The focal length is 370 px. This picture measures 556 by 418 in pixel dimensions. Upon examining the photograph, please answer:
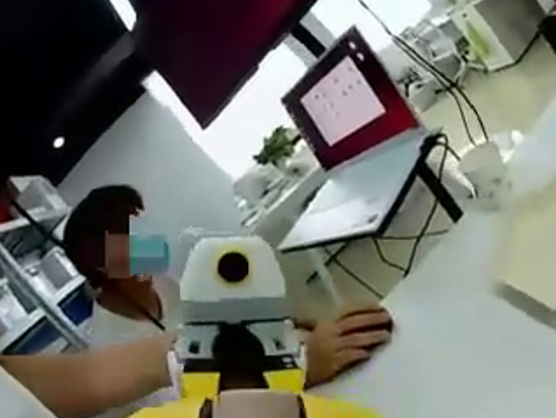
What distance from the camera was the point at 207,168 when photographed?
433.1 cm

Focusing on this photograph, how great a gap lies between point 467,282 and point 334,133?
1.638ft

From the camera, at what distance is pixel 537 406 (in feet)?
0.728

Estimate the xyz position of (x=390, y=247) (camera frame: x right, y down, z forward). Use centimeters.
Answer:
(73.3, 24.4, 231.2)

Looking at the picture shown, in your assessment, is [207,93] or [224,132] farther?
[224,132]

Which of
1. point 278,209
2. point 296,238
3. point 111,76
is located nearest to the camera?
point 296,238

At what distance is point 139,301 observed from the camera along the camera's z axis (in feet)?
2.292

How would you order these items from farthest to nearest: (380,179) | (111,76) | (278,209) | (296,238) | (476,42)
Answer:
(111,76), (476,42), (278,209), (296,238), (380,179)

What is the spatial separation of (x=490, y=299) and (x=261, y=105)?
4.208 m

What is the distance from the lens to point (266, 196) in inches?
88.94

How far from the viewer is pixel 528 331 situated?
294 millimetres

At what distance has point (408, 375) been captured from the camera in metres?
0.380

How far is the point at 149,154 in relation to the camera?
425.4 centimetres

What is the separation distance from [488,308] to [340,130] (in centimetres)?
54.6

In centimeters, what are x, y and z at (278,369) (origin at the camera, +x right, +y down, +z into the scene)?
(0.2, 10.1, 21.8)

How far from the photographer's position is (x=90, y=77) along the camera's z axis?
10.808 ft

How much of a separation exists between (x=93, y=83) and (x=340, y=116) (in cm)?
352.7

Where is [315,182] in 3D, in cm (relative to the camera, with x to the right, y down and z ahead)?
(19.7, -13.7, 192.1)

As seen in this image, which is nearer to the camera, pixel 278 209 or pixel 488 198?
pixel 488 198

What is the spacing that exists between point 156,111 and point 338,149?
3.869 meters

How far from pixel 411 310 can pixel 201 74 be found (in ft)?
2.157

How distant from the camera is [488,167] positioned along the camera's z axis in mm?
465

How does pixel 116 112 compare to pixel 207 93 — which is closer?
pixel 207 93
